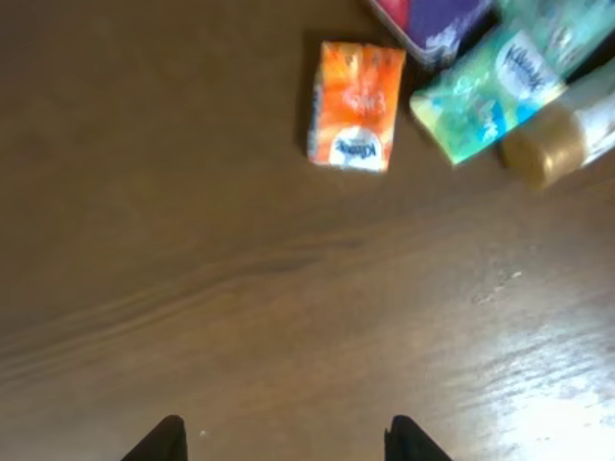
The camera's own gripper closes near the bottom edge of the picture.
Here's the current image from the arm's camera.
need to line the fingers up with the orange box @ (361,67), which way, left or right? Right.
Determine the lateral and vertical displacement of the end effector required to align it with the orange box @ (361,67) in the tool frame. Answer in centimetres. 5.1 centimetres right, 5.9 centimetres up.
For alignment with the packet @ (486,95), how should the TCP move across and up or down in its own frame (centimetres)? 12.5 centimetres right, 4.4 centimetres up.
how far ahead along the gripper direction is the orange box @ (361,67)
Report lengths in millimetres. ~265 millimetres.
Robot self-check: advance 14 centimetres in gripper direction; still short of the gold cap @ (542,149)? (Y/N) Y.
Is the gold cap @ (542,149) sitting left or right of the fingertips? Right.
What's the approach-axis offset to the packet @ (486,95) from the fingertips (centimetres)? ~24.0 centimetres.
